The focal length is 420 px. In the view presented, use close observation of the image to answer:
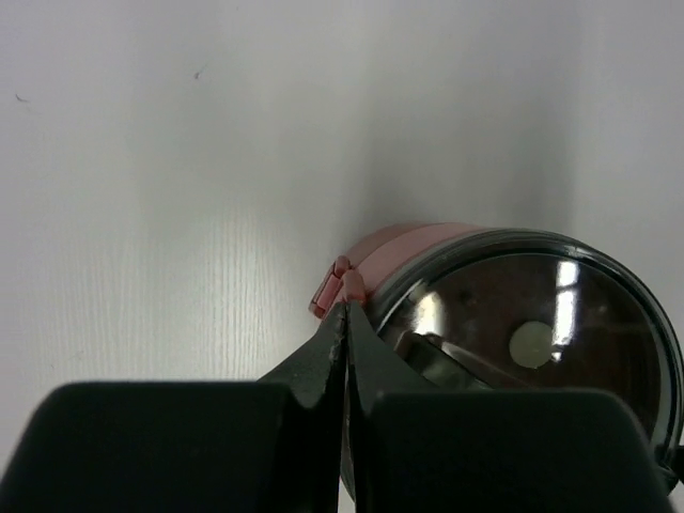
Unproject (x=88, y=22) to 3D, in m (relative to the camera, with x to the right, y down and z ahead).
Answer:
(-0.191, -0.172, 0.303)

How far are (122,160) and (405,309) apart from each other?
0.266 m

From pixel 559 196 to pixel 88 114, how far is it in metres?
0.370

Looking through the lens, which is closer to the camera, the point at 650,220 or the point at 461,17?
the point at 461,17

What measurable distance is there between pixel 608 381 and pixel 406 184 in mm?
198

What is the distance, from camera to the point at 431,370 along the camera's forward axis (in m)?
0.155

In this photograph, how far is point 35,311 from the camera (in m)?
0.321

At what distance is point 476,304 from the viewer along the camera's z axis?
0.169 m

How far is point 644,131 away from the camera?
334 mm

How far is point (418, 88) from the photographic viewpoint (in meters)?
0.320

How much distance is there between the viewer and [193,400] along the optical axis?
34mm

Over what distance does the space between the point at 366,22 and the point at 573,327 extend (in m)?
0.263

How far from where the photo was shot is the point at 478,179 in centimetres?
33.0

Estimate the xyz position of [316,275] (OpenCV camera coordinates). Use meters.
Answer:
(-0.025, 0.013, 0.331)

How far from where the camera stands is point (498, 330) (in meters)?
0.174

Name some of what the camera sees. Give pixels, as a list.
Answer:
- pink clasp (326, 291)
